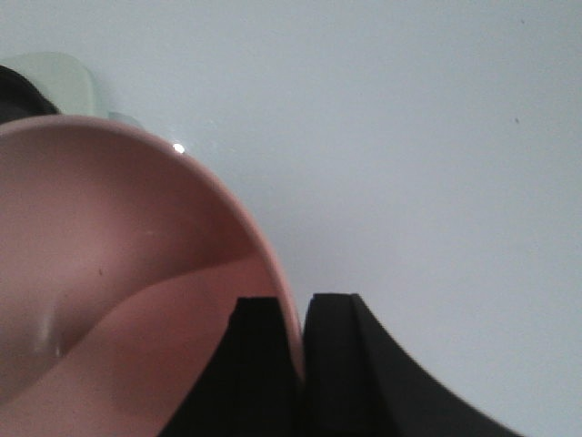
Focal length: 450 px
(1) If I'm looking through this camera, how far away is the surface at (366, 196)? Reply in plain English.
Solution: It's about 32.7 cm away.
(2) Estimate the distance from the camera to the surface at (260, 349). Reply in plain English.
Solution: Roughly 9.4 cm from the viewpoint.
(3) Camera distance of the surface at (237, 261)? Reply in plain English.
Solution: Close to 15.3 cm.
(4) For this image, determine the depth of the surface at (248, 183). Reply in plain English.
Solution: It's roughly 33.9 cm from the lens.
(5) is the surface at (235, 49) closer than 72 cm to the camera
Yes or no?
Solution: yes
